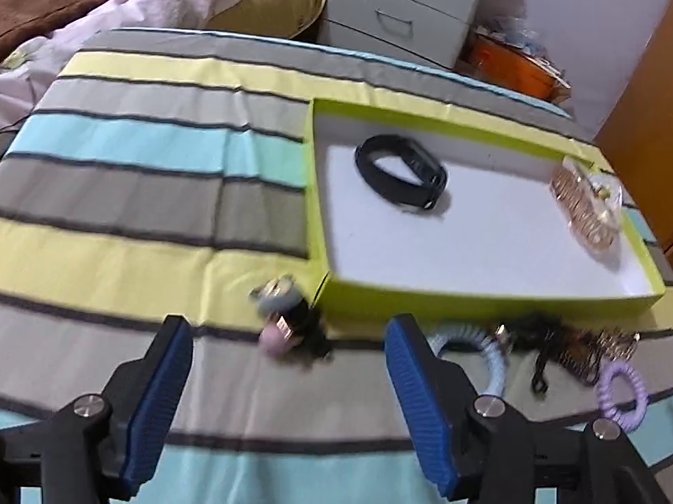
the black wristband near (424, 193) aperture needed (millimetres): 66
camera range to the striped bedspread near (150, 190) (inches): 9.5
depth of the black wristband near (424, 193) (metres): 0.260
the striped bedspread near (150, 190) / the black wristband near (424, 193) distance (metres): 0.170
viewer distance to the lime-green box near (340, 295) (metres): 0.190
